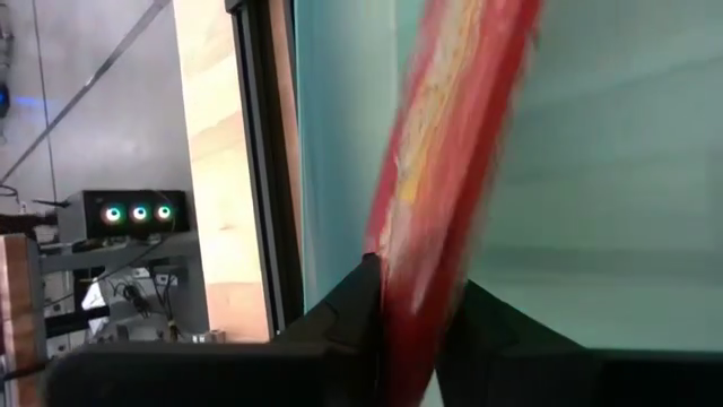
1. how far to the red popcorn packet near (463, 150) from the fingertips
5.1 centimeters.
